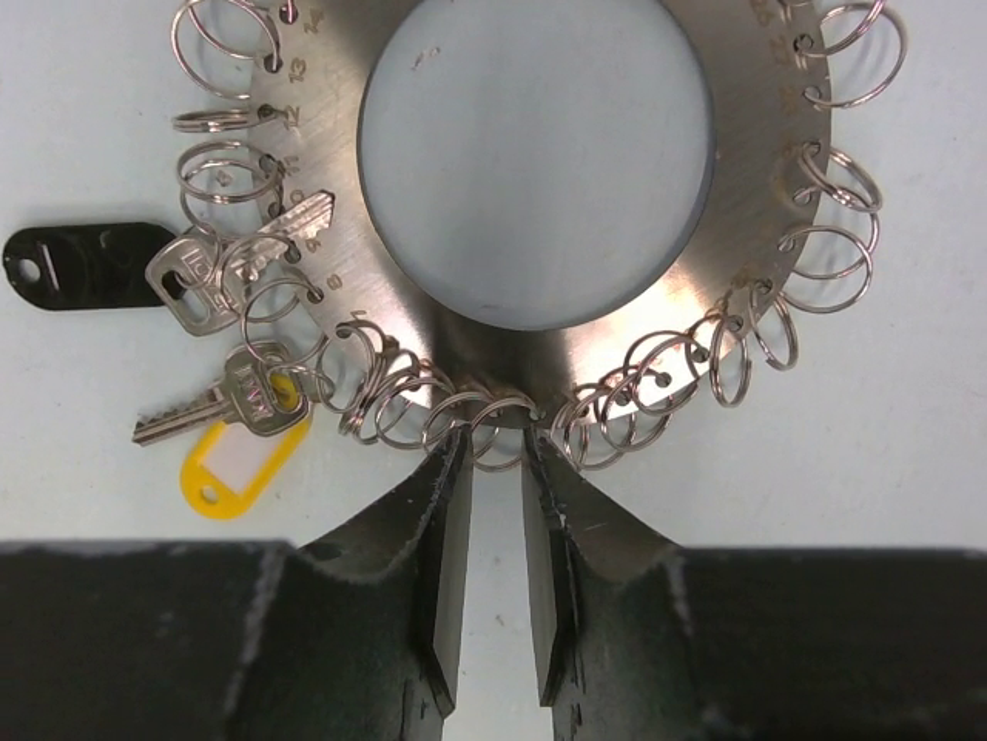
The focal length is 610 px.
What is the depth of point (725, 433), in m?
0.165
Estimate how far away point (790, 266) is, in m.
0.152
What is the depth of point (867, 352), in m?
0.158
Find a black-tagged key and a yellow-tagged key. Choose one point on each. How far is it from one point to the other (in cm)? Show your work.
Black-tagged key: pixel (64, 269), depth: about 15.4 cm
Yellow-tagged key: pixel (232, 466), depth: about 17.0 cm
Offset across the image: about 6.5 cm
Depth offset = 17.0 - 15.4 = 1.6 cm
Total distance = sqrt(offset across the image^2 + depth offset^2) = sqrt(6.5^2 + 1.6^2) = 6.7 cm
